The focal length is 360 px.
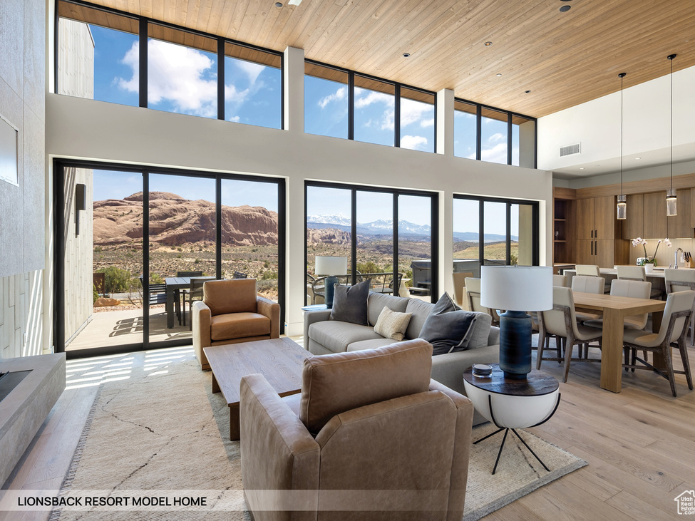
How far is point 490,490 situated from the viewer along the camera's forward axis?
191 centimetres

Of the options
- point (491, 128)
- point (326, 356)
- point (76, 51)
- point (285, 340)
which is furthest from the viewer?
point (491, 128)

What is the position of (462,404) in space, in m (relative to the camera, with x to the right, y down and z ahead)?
(0.50, 0.63, 1.60)

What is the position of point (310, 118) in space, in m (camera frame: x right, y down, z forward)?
(-0.56, -2.14, 5.49)

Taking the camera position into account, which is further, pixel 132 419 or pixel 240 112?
pixel 240 112

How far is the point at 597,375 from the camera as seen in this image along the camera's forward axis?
3676 millimetres

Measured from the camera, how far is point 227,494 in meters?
1.89

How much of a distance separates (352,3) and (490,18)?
5.34 feet

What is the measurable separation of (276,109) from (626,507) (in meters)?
5.42

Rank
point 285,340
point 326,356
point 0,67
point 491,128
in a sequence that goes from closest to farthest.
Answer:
point 326,356
point 0,67
point 285,340
point 491,128

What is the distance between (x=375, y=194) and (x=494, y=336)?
377 centimetres

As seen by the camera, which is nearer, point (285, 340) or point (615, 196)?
point (285, 340)

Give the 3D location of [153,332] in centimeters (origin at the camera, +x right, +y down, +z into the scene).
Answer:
(-247, 91, 458)

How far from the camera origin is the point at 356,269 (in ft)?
19.6

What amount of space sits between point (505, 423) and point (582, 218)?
26.2 feet

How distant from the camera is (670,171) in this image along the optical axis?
280 inches

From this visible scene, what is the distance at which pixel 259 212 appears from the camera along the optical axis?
5164 mm

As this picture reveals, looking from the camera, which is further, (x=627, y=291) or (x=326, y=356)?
(x=627, y=291)

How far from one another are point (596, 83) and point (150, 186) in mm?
7044

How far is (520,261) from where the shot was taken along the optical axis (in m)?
7.81

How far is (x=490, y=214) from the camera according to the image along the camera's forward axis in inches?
290

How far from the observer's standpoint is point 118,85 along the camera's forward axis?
14.2 feet

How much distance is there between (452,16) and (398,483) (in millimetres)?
4765
